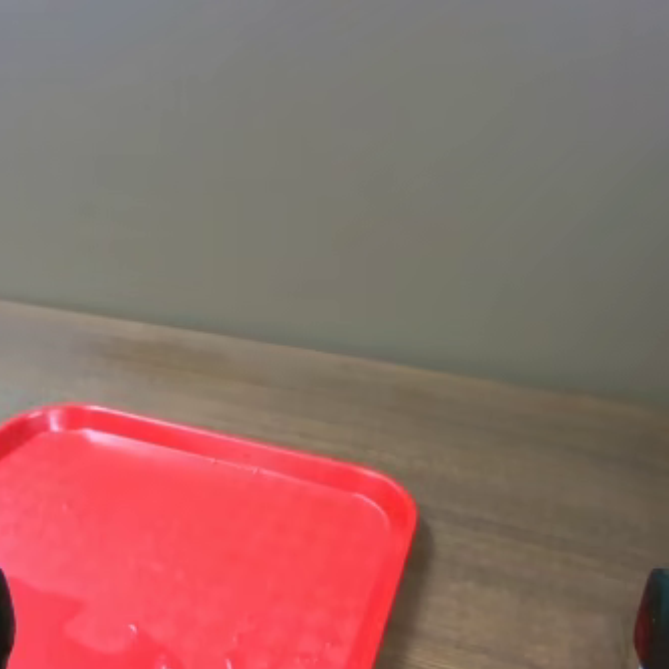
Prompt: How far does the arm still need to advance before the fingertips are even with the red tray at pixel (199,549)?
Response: 8.9 inches forward.

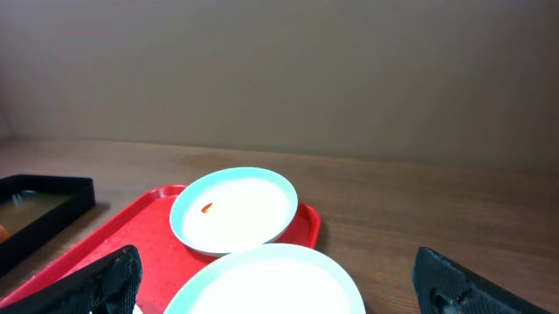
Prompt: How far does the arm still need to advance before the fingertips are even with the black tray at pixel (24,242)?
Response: 8.1 inches forward.

